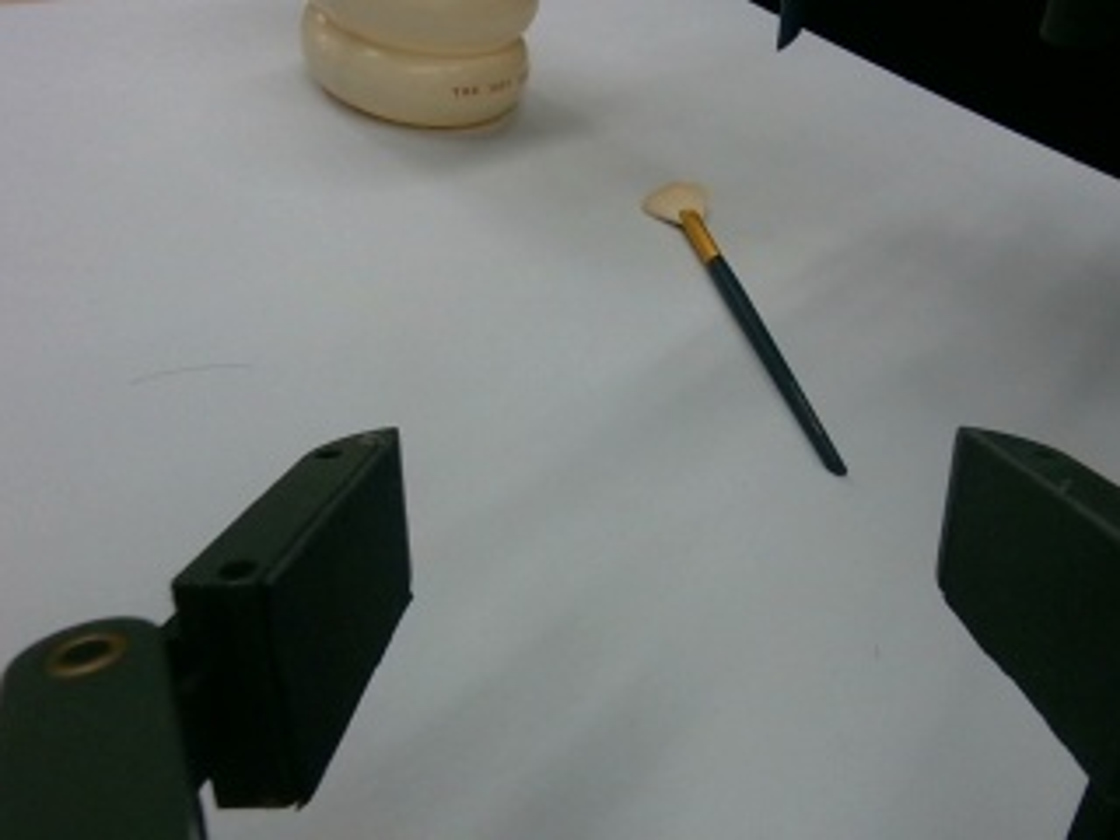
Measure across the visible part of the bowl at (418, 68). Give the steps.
True size ≈ 9.4 cm
Edges: (306, 64), (526, 64)
Size in pixels = 526 - 306 = 220 px
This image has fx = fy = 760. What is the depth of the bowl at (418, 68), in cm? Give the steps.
Distance = focal length * true size / size in pixels = 760 * 9.4 / 220 = 32.5 cm
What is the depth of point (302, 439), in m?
0.206
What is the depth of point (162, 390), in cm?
20.7
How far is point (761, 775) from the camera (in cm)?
16.9
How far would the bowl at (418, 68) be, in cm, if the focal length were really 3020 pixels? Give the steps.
Distance = focal length * true size / size in pixels = 3020 * 9.4 / 220 = 129.0 cm
